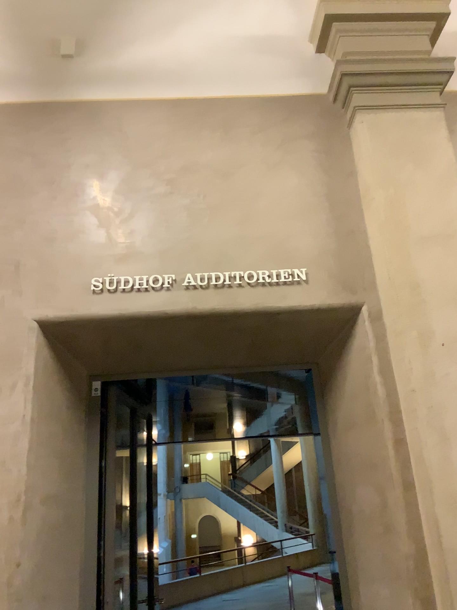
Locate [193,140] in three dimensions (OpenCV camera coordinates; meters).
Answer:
(-0.22, -1.00, 3.22)

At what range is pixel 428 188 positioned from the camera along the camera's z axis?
292 cm

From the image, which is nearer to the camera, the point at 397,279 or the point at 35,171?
the point at 397,279

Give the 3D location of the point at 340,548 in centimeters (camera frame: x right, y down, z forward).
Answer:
(65, 143, 291)

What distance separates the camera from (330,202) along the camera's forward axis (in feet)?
10.1

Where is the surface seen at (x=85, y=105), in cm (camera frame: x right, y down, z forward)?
(-92, -125, 329)

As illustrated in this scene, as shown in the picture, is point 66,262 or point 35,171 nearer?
point 66,262

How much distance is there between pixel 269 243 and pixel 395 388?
1.06 m

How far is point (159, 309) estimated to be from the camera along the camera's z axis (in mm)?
2771

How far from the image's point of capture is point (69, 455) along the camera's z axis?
9.39ft

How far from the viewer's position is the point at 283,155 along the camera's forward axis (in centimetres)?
319

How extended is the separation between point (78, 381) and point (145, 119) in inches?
67.4

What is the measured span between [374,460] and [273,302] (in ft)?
3.22

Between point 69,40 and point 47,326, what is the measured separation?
6.71 ft

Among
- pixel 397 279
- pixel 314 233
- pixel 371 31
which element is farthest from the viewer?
pixel 371 31

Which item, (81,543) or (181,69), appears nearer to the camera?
(81,543)

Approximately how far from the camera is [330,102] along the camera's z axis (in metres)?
3.33

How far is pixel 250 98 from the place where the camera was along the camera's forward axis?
336 cm

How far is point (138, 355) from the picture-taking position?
308 centimetres

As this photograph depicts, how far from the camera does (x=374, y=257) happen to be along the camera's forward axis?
2.83 meters

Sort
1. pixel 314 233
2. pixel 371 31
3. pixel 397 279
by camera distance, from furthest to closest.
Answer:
pixel 371 31 > pixel 314 233 > pixel 397 279

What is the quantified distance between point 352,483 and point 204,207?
5.90 feet

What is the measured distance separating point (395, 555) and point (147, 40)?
11.4 feet
